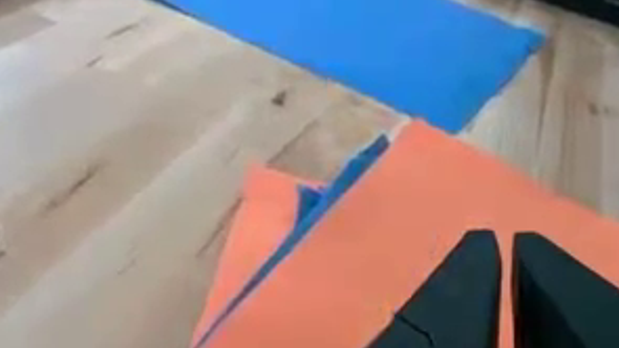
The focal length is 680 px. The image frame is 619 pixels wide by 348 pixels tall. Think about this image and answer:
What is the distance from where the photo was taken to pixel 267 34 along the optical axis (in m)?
0.50

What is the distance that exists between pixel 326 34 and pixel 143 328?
0.30 m

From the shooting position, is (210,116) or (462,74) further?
(462,74)

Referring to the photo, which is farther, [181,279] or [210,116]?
[210,116]

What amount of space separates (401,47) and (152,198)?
0.26 m

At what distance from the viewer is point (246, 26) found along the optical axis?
1.644ft

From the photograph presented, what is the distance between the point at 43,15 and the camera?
463mm

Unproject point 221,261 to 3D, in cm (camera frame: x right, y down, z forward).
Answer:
(-3.6, 3.7, 30.2)

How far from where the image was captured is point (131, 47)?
45.0 cm

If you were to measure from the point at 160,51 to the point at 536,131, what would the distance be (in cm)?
25.2

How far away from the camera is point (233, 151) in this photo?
37.4cm

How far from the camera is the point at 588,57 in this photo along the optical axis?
1.906 ft

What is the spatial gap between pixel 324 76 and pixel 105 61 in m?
0.13

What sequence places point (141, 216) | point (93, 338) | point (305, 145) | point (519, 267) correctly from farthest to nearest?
point (305, 145) > point (141, 216) > point (93, 338) > point (519, 267)

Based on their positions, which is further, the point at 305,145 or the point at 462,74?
the point at 462,74

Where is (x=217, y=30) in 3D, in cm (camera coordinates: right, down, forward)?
(-6.2, -10.0, 48.8)

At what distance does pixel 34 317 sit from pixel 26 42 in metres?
0.22

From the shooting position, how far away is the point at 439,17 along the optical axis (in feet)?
1.93

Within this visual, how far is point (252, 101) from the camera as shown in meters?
0.42

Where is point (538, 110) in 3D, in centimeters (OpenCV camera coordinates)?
(16.7, -4.7, 47.8)

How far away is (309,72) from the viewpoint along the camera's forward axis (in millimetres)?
461

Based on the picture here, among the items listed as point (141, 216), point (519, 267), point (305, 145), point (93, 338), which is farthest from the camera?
point (305, 145)

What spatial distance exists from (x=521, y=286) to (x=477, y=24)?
0.55 meters
